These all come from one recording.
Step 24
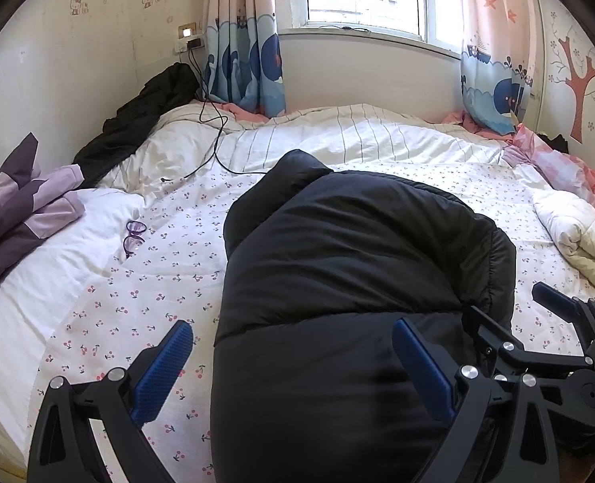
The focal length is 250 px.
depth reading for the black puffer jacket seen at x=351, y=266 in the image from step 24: 0.17 metres
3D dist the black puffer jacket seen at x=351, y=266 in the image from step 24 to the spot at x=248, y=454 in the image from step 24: 0.14 metres
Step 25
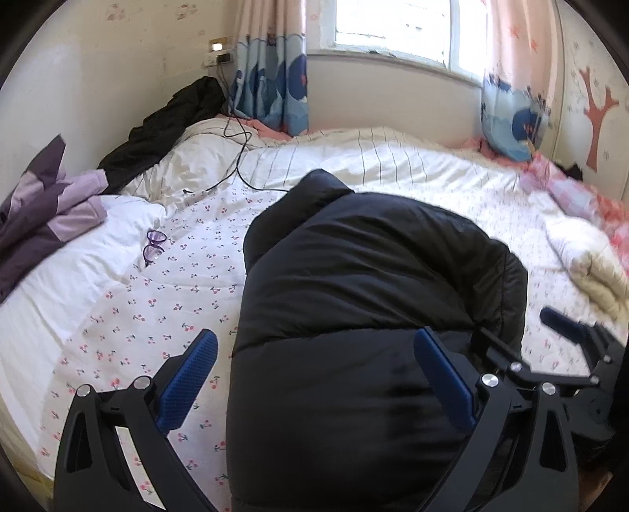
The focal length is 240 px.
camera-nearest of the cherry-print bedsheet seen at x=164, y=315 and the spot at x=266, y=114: the cherry-print bedsheet seen at x=164, y=315
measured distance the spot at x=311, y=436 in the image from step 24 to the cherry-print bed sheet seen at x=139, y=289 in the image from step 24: 0.37 metres
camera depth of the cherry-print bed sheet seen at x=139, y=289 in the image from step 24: 0.34 metres
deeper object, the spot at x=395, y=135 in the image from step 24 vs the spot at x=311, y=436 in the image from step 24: the spot at x=395, y=135 in the image from step 24
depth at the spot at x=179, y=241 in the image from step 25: 0.47 metres
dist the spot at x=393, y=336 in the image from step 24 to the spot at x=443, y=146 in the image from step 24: 0.89 metres
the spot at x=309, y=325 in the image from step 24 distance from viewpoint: 0.15 metres
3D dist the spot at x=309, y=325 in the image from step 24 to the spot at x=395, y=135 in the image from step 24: 0.82 metres
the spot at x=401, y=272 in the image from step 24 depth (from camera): 0.17 metres
